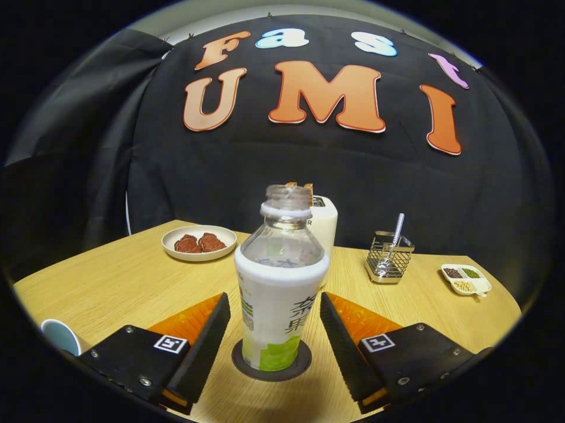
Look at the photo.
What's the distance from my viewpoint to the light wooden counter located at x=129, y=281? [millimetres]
243 mm
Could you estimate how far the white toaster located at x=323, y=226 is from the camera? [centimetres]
26.9 cm
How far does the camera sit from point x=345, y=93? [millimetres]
428 mm
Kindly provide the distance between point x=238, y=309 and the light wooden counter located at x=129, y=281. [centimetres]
21.7 cm
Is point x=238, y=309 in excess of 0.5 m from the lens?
no
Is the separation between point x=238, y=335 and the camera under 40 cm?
yes
